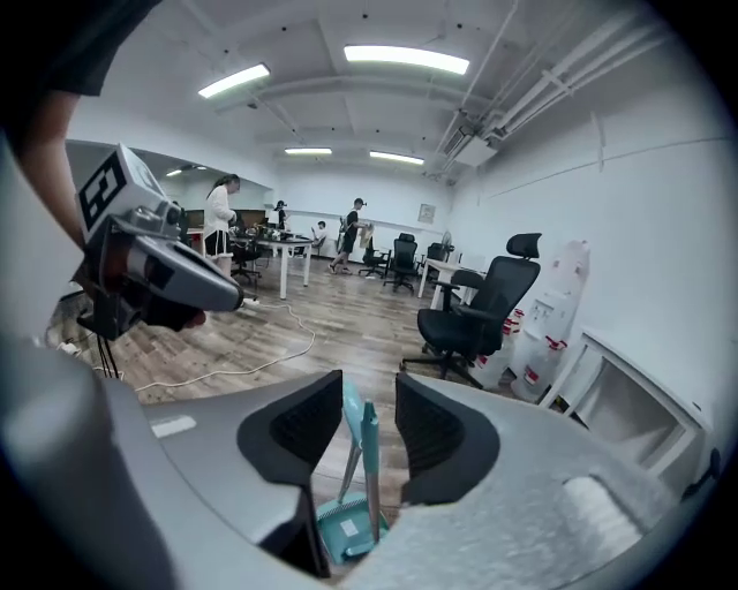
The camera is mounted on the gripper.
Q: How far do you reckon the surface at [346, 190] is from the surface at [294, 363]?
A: Around 4.99m
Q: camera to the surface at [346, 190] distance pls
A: Around 4.73m
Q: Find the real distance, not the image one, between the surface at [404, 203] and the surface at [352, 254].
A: Around 2.16m
